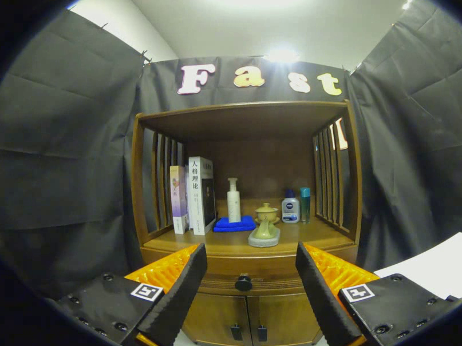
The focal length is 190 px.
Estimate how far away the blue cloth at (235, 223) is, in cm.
59.4
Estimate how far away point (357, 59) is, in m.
1.489
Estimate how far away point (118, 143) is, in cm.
84.9
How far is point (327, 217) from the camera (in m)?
0.584
